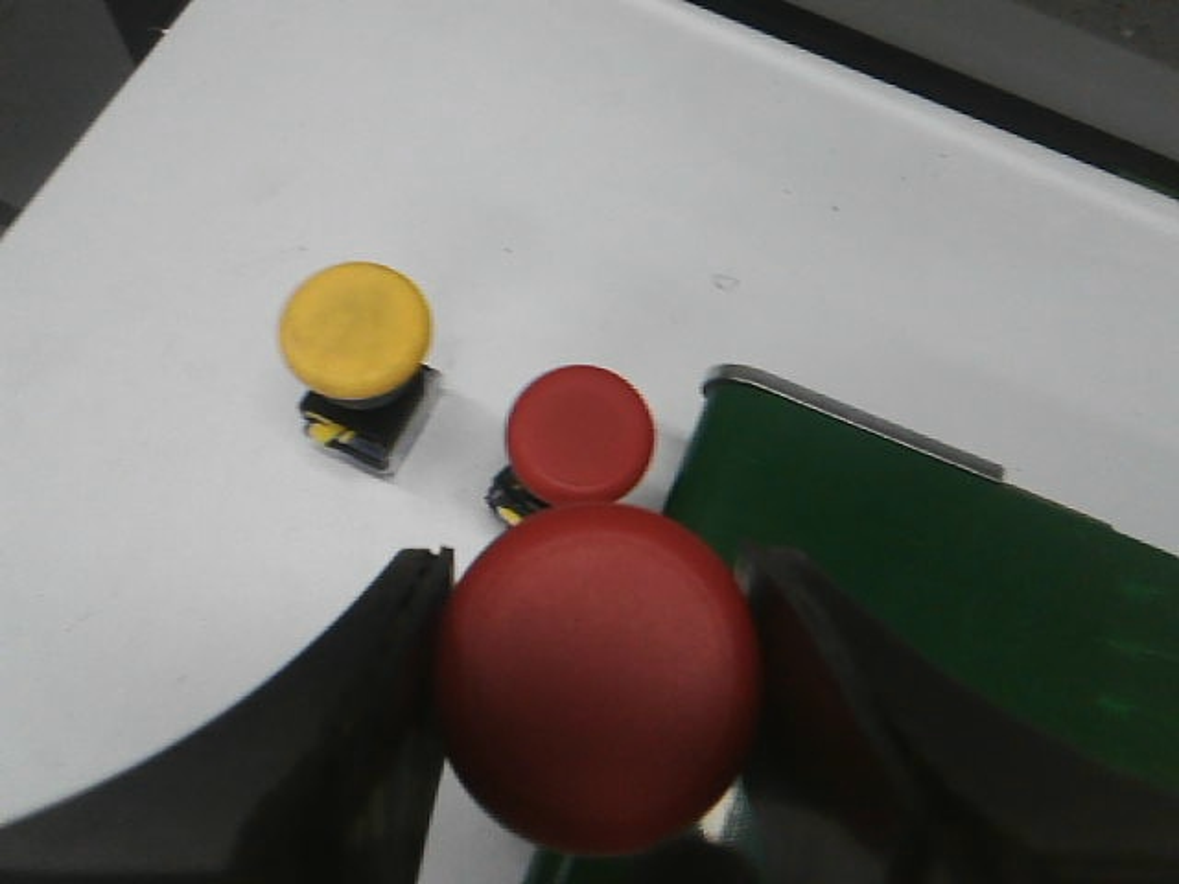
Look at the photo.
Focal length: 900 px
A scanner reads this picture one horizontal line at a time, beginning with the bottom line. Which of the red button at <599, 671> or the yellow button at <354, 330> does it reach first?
the red button

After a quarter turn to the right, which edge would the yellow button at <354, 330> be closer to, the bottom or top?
top

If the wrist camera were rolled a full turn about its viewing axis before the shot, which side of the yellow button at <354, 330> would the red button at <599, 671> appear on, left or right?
right

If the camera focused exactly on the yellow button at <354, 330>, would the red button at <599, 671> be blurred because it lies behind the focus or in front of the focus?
in front of the focus

